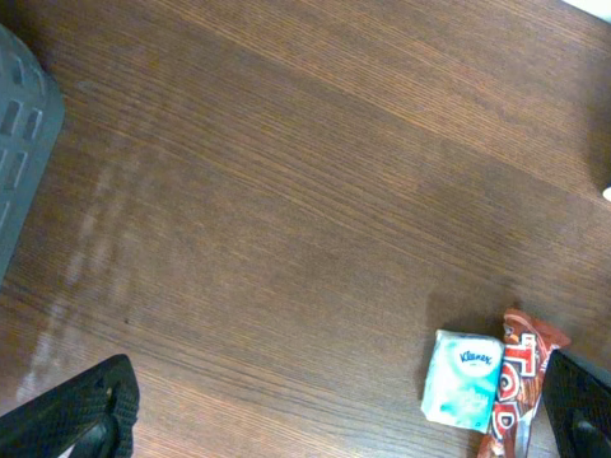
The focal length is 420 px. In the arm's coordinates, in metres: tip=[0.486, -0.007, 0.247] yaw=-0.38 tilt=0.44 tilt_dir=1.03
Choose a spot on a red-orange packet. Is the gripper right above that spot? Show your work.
Red-orange packet: pixel (533, 337)
Where the gripper would land: (319, 264)
Offset right in the image: about 0.173 m
Offset up in the image: about -0.057 m
Image right, in the arm's axes = (cos(yaw), sin(yaw)) = (cos(-0.38), sin(-0.38)) = (0.929, -0.371)
Image up, in the arm's axes = (-sin(yaw), cos(yaw)) = (0.371, 0.929)
Move = offset right * image right + offset up * image up = 0.173 * (0.929, -0.371) + (-0.057) * (0.371, 0.929) = (0.140, -0.117) m
Goal = tip + move = (0.486, -0.007) + (0.140, -0.117) = (0.626, -0.124) m
Distance to move = sqrt(0.140^2 + (-0.117)^2) = 0.182 m
Lined up (within 0.02 m)? 0.182 >= 0.02, so no
